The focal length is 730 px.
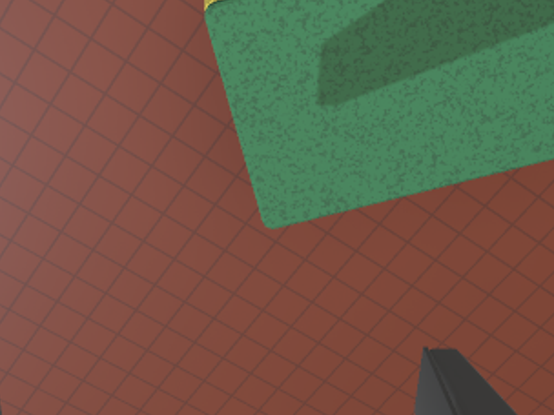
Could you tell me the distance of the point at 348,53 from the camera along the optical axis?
20.3 cm

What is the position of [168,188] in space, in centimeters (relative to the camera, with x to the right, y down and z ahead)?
(-3.7, -0.6, 24.7)

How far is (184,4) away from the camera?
22.1 cm

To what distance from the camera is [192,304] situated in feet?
0.877

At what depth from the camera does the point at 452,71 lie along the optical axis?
208mm

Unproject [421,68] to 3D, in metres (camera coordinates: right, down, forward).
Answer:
(0.040, -0.039, 0.207)

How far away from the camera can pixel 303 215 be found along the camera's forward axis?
22.3 centimetres

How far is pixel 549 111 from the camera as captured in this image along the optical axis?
0.707ft

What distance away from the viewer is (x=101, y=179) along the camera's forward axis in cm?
24.3

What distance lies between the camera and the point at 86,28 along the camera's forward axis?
22.1 cm
